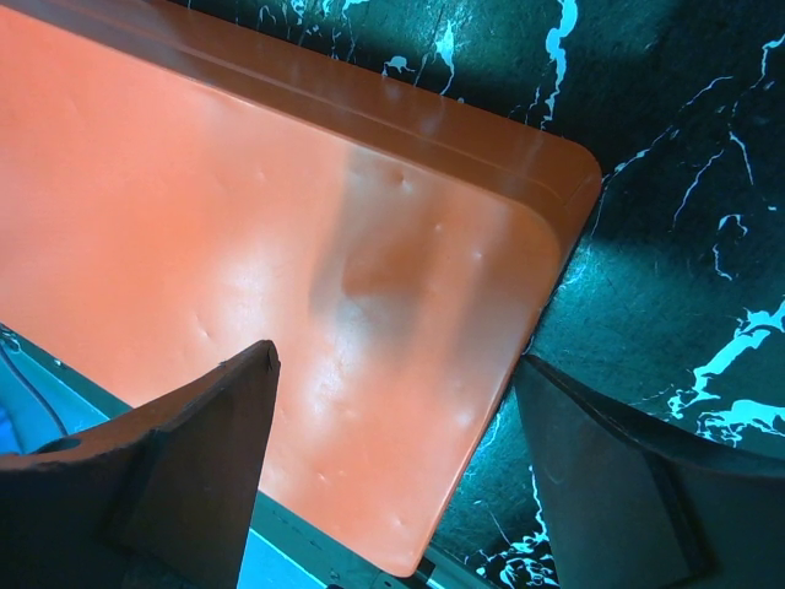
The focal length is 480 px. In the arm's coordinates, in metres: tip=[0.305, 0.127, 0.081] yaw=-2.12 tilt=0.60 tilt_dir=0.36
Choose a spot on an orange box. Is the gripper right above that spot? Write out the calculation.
Orange box: pixel (218, 187)
Spot straight below the gripper: (405, 347)
Error right in the image ≈ -0.071 m
Error up in the image ≈ 0.043 m
Image right, in the arm's axes = (cos(yaw), sin(yaw)) = (cos(-2.12), sin(-2.12)) = (-0.522, -0.853)
Image up, in the arm's axes = (-sin(yaw), cos(yaw)) = (0.853, -0.522)
Move = error right * image right + error up * image up = -0.071 * (-0.522, -0.853) + 0.043 * (0.853, -0.522) = (0.074, 0.038) m
Goal = tip + move = (0.305, 0.127) + (0.074, 0.038) = (0.379, 0.165) m
Distance to move = sqrt(0.074^2 + 0.038^2) = 0.083 m
Lined up (within 0.02 m)? 0.083 >= 0.02, so no
